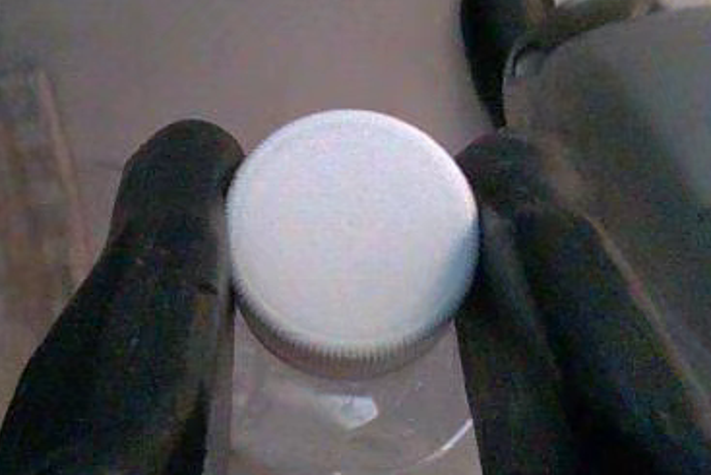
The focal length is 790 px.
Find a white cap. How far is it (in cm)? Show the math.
Location: (353, 235)
Edge pixels: (342, 112), (367, 374)
Apparent size = sqrt((367 - 342)**2 + (374 - 112)**2) = 263 px
Real size ~ 2.9 cm
Distance = focal length * real size / apparent size = 790 * 2.9 / 263 = 8.7 cm
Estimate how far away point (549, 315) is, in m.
0.067
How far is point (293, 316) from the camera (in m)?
0.081
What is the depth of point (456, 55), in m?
0.606
